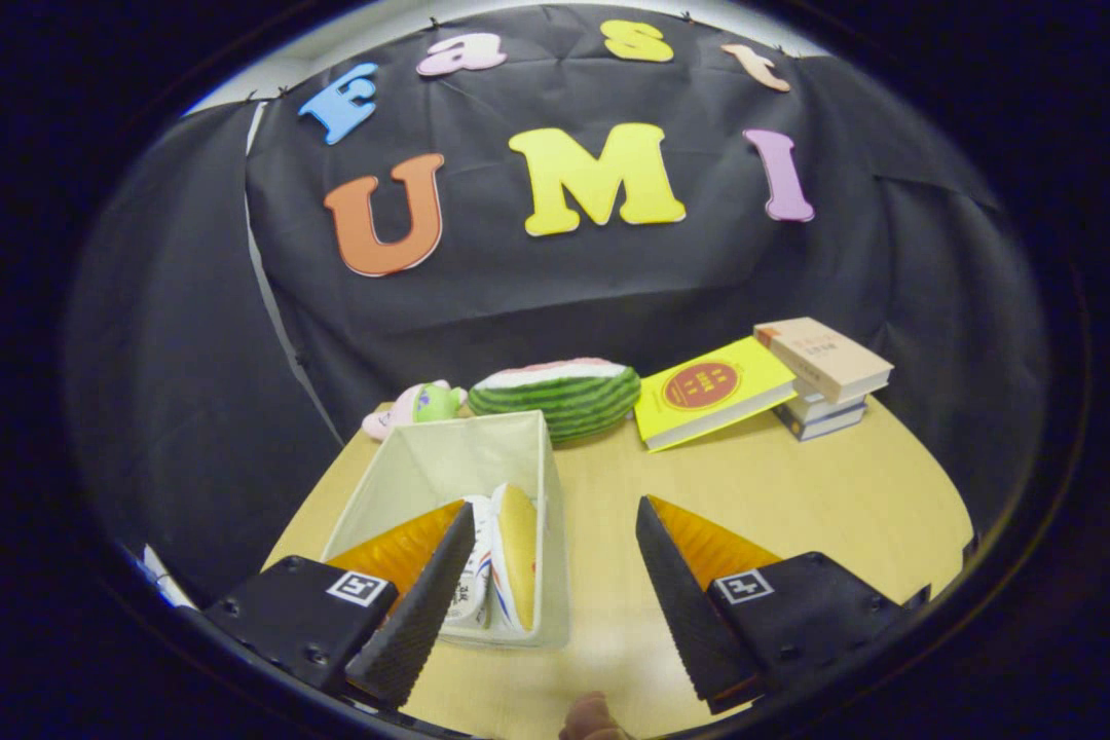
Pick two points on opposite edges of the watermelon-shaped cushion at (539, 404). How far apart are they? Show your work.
Physical span ~ 27.5 cm
Edges: (478, 414), (639, 389)
Span in the image = sqrt((639 - 478)**2 + (414 - 389)**2) = 163 px
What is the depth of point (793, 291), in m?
0.659
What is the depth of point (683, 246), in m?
0.643
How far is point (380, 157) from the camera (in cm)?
55.2
